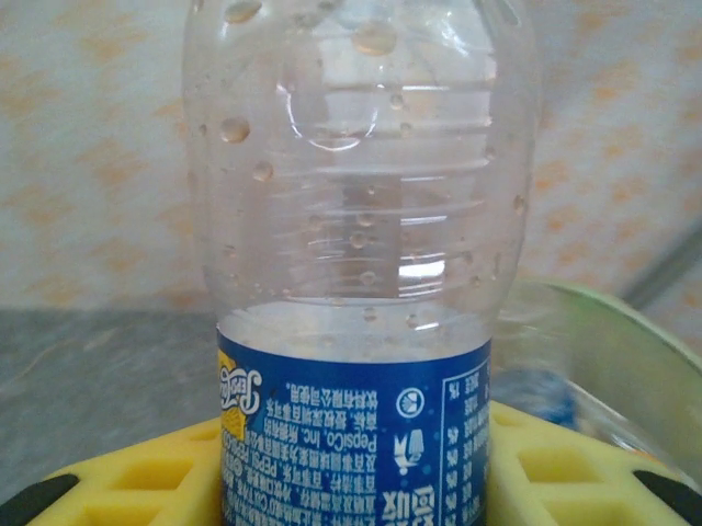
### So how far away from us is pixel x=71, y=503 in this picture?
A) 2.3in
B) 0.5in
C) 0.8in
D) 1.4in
A

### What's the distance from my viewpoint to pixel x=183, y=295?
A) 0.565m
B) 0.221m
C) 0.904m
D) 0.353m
A

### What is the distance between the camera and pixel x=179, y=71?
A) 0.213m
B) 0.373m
B

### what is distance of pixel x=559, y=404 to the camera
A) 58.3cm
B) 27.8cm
B

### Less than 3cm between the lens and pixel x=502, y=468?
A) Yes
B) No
B

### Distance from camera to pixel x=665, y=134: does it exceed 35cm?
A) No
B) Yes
B

